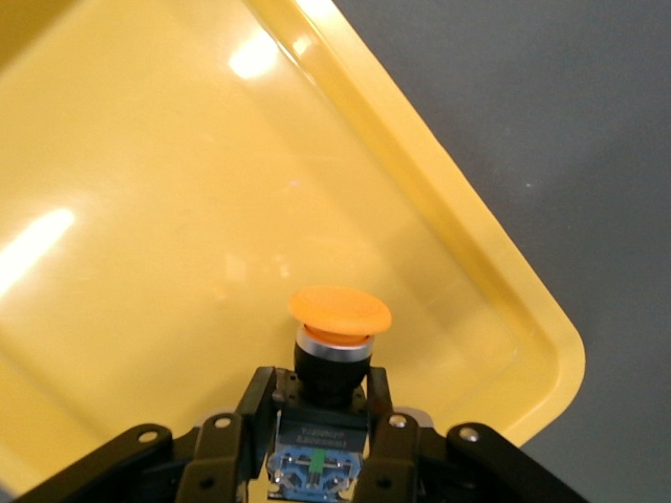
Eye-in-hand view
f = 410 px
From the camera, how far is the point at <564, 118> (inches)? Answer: 8.6
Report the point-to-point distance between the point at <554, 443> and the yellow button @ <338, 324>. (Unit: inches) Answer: 8.1
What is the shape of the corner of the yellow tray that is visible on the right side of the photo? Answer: The corner of the tray is rounded.
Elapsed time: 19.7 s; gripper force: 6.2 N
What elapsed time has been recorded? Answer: 19.7 seconds
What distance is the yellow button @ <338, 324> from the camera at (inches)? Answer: 5.5
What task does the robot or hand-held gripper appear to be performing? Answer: Picking or placing a push button
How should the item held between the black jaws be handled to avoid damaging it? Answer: Grip it firmly but gently by its body
